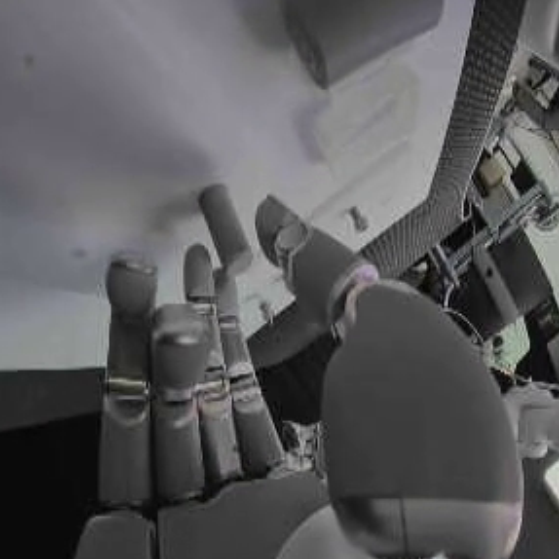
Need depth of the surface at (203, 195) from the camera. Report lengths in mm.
131 millimeters
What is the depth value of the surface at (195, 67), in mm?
89 millimeters
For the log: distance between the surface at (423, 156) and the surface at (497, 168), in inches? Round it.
56 inches
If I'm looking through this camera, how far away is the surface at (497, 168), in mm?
1111 millimeters
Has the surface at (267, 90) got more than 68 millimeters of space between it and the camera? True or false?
true
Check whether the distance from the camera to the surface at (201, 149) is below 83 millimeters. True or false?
false
